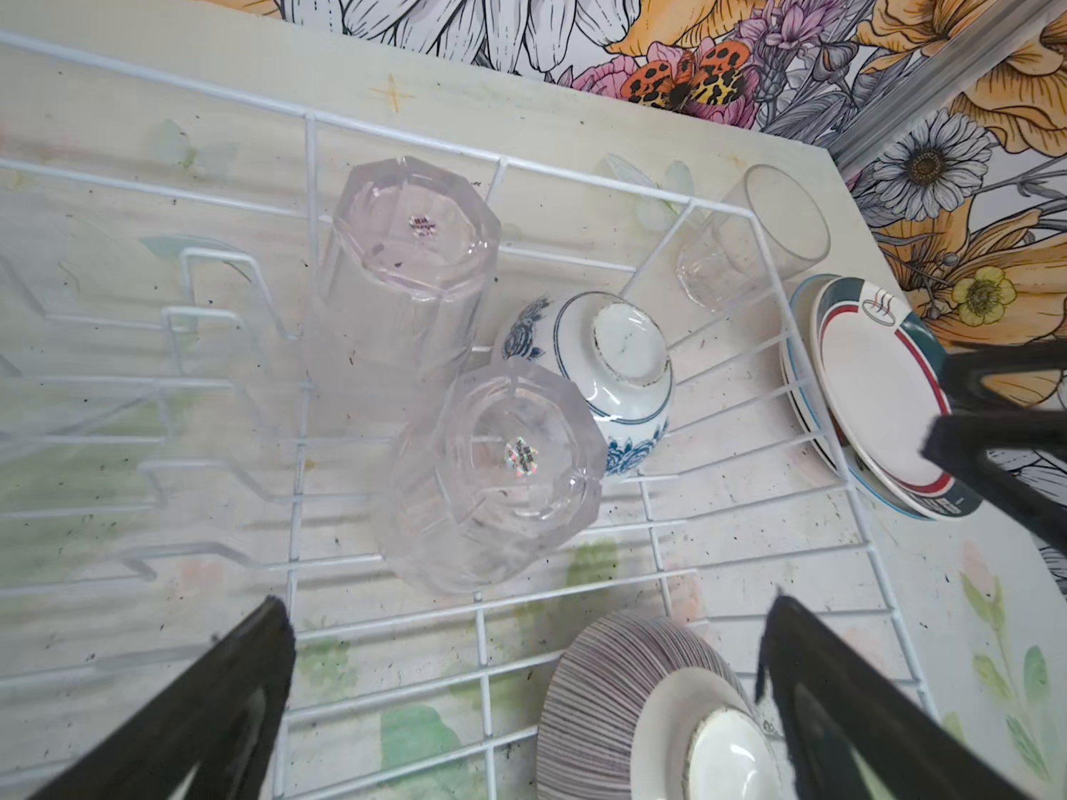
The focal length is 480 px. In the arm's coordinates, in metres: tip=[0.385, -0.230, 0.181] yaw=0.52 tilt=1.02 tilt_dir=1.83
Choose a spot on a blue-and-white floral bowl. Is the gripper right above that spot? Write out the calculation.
Blue-and-white floral bowl: at (589, 336)
Where the gripper would land: (390, 637)
Gap right in the image ≈ 0.071 m
Gap up in the image ≈ 0.125 m
Image right, in the arm's axes = (cos(yaw), sin(yaw)) = (cos(0.52), sin(0.52)) = (0.868, 0.497)
Image up, in the arm's axes = (-sin(yaw), cos(yaw)) = (-0.497, 0.868)
Move = gap right * image right + gap up * image up = 0.071 * (0.868, 0.497) + 0.125 * (-0.497, 0.868) = (0.000, 0.144) m
Goal = tip + move = (0.385, -0.230) + (0.000, 0.144) = (0.385, -0.086) m
Length of the move = sqrt(0.000^2 + 0.144^2) = 0.144 m
Lined up (within 0.02 m)? 0.144 >= 0.02, so no
